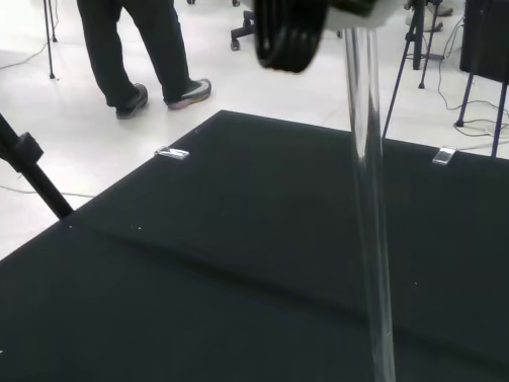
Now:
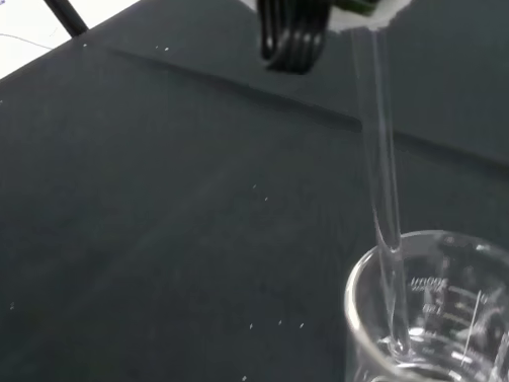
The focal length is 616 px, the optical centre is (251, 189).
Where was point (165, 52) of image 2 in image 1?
[139, 230]
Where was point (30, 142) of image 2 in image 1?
[30, 321]
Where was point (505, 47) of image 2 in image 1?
[410, 221]
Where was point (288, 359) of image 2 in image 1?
out of view
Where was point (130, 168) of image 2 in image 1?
[114, 341]
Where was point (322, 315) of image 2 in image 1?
out of view
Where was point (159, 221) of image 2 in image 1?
out of view
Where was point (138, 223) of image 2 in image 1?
out of view
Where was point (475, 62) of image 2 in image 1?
[387, 236]
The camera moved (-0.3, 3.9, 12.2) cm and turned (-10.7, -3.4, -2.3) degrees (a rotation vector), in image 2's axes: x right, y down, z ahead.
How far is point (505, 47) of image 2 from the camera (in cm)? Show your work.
Same point in image 1: (410, 221)
Lens distortion: small
Corrected for the turn = (410, 221) rotated by (10.7, 3.4, 2.3) degrees = (452, 112)
Parallax in y = 112 − 47 = 65 px
Pixels from centre = 112 − 189 = -77 px
Depth = (focal length × move down − pixels from centre × move ahead) ÷ parallax = (616 × 3.9 − (-77) × 12.2) ÷ 65 = (2402.4 − (-939.4)) ÷ 65 = 3341.8 ÷ 65 = 51.4 cm
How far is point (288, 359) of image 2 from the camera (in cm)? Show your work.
Same point in image 1: out of view, so can't triangulate
Estimated depth ≈ 30.8 cm
